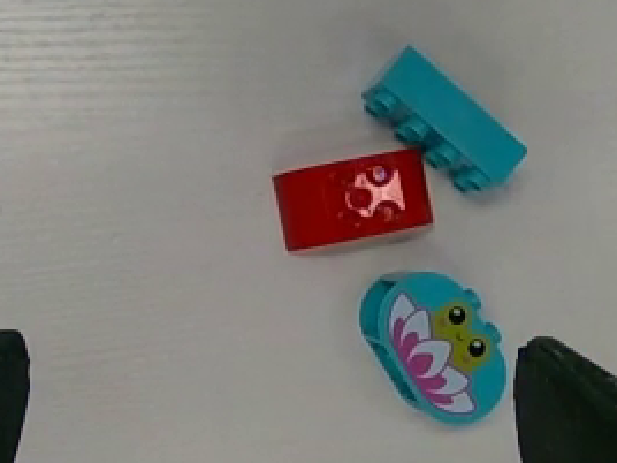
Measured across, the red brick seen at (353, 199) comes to 3.2 cm.
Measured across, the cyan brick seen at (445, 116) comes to 3.0 cm.
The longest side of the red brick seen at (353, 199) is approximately 6.1 cm.
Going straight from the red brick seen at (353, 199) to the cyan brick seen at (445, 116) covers 4.8 cm.
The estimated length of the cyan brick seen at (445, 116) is 6.4 cm.
